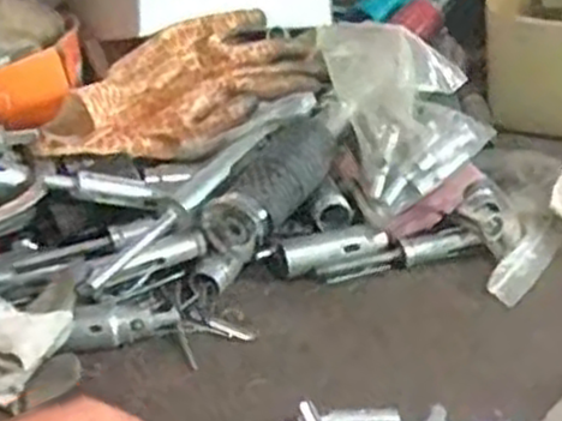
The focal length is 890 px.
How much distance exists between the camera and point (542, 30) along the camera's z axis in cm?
68.2

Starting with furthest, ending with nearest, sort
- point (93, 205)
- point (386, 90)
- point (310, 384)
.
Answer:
1. point (386, 90)
2. point (93, 205)
3. point (310, 384)

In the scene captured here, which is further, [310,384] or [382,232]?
[382,232]

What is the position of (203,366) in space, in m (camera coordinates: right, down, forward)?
(-0.043, 0.087, 0.503)

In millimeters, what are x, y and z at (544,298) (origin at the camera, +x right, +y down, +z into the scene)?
(162, 54, 546)

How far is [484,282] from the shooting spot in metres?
0.558

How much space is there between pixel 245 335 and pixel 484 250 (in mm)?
170

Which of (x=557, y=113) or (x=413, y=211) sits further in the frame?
(x=557, y=113)

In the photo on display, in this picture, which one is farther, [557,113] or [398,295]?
[557,113]

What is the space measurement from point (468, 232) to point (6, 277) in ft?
0.949

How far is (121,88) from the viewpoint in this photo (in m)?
0.581

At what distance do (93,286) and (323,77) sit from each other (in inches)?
9.51

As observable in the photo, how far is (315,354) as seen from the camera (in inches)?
20.45

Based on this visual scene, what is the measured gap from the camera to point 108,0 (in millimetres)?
622

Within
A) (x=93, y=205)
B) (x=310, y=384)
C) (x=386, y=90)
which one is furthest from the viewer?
(x=386, y=90)

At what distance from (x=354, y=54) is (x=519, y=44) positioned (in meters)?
0.158

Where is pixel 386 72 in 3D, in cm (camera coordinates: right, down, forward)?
(7.4, -9.7, 61.8)

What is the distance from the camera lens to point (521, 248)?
56.6 centimetres

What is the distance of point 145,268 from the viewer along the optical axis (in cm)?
53.2

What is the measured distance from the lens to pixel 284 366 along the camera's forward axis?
506 millimetres

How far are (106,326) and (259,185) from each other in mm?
124

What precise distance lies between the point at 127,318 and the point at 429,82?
27.1 centimetres

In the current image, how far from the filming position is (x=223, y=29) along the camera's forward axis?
2.062 feet
